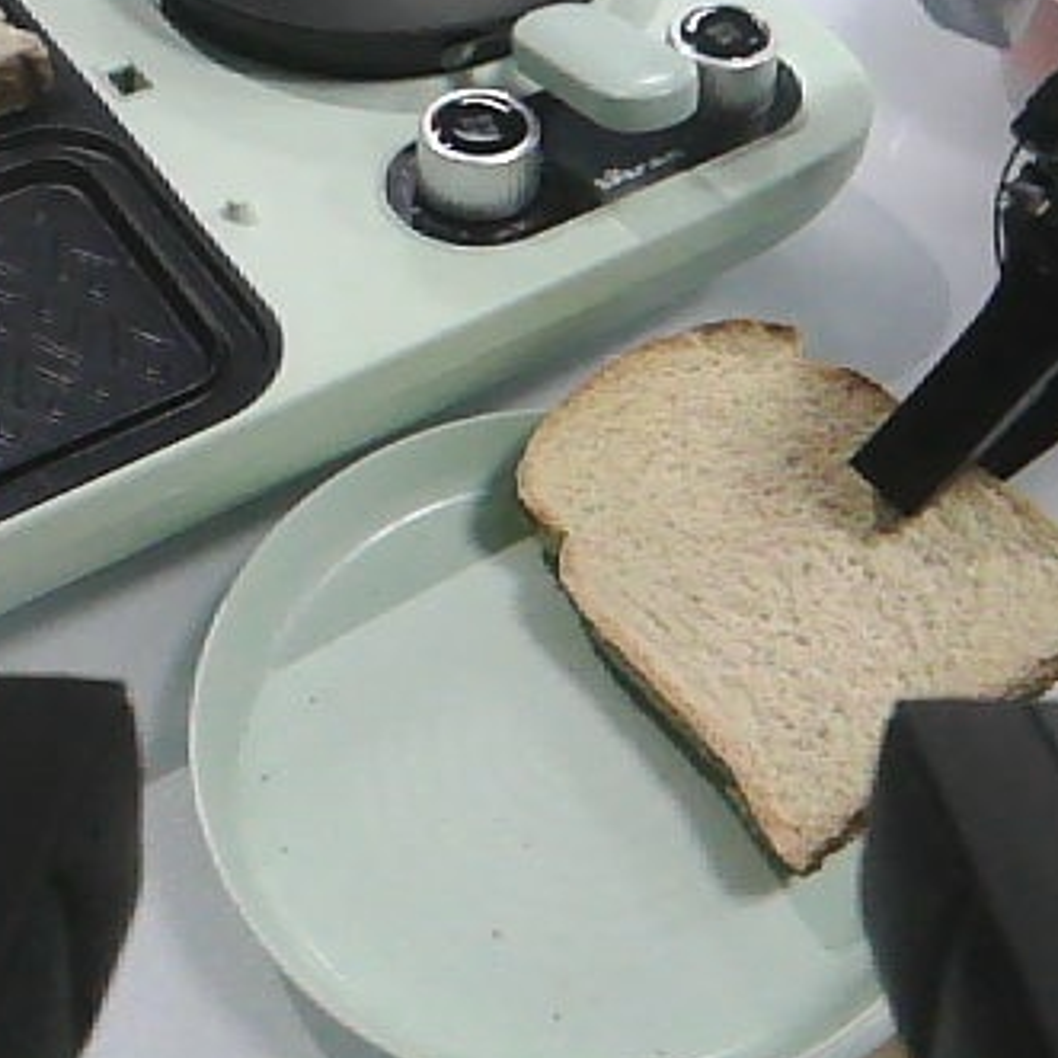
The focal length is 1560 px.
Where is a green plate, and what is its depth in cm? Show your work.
Location: (458, 832)
Endpoints: (289, 974), (645, 713)
Apparent span = sqrt((645 - 289)**2 + (974 - 713)**2) = 441 px
Real span ~ 10.9 cm
Distance = focal length * real span / apparent span = 1560 * 10.9 / 441 = 38.6 cm
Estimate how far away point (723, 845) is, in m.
0.372
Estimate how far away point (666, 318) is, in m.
0.490
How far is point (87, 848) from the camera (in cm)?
10.0
